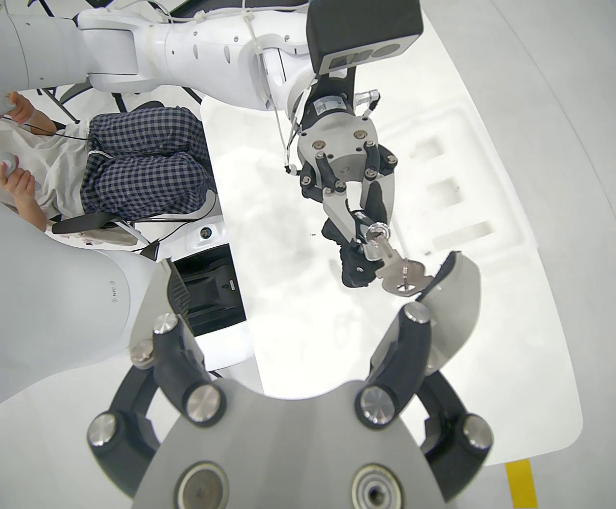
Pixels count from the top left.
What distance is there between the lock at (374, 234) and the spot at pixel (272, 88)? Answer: around 223 millimeters
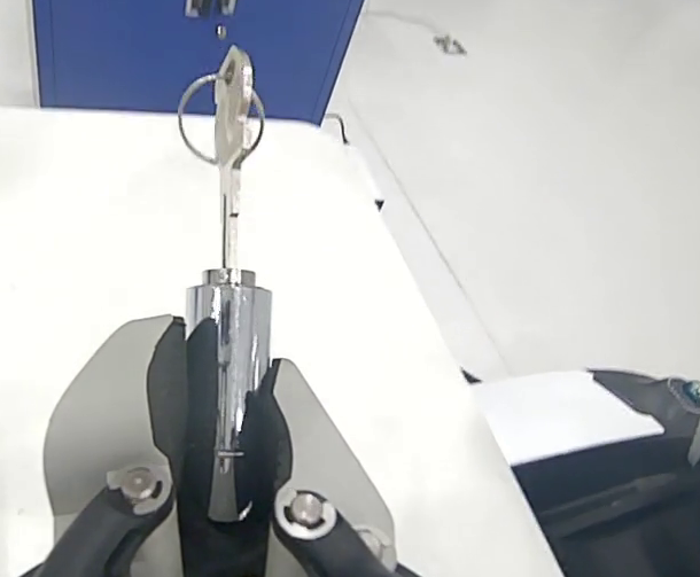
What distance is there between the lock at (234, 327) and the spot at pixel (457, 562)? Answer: around 304 millimeters
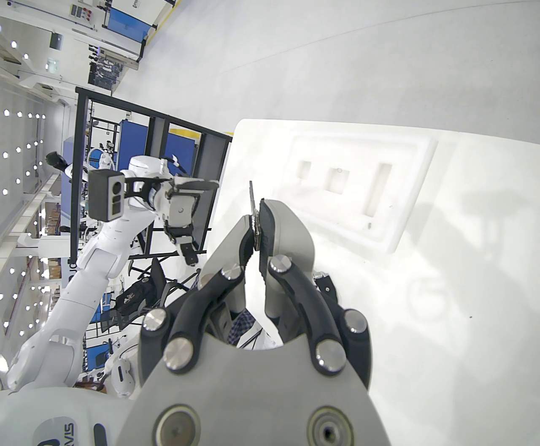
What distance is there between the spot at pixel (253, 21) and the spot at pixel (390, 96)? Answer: around 1631 millimeters
